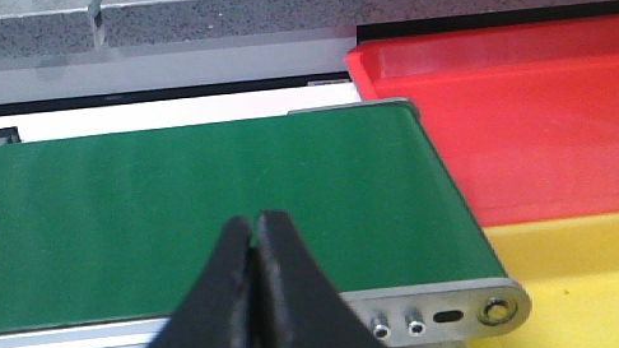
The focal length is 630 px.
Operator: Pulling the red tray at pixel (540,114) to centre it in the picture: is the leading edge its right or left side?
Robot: left
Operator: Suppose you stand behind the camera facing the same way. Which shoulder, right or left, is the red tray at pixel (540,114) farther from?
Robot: left
